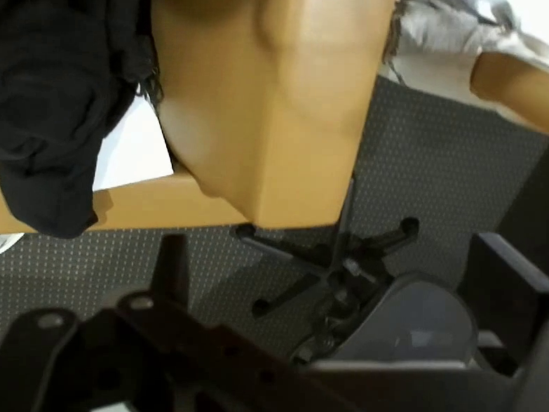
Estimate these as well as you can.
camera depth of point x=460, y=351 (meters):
1.5
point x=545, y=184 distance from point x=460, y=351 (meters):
0.9
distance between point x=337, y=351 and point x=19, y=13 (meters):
1.0
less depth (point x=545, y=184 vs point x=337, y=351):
point x=337, y=351
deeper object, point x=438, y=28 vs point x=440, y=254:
point x=440, y=254
